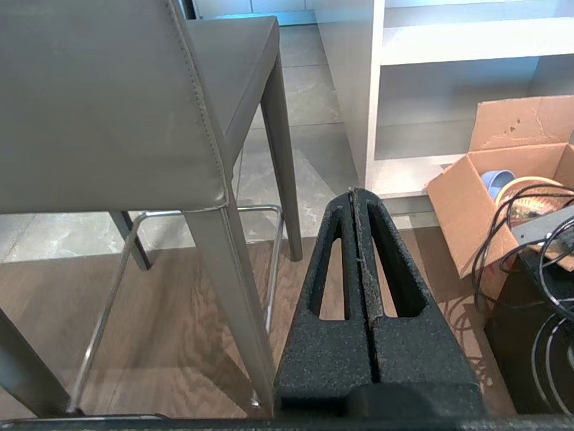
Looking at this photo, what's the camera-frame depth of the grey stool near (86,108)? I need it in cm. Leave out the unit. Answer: 27.3
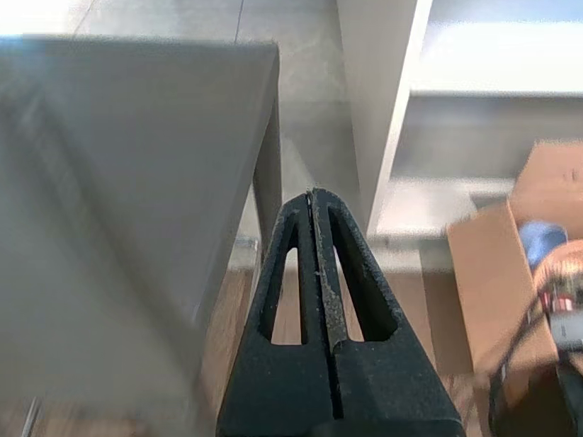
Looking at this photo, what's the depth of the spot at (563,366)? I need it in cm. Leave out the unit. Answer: 62.1
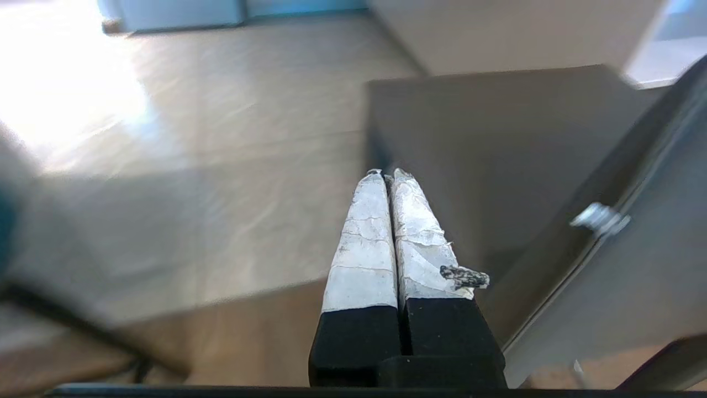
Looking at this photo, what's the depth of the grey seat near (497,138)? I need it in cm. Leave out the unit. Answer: 42.7
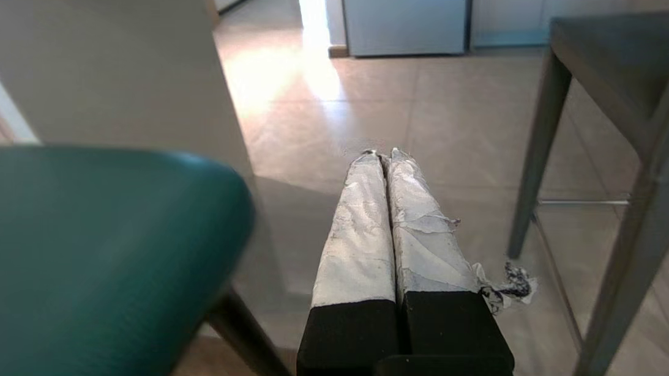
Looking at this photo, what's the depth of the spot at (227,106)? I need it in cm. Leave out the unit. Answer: 118.2
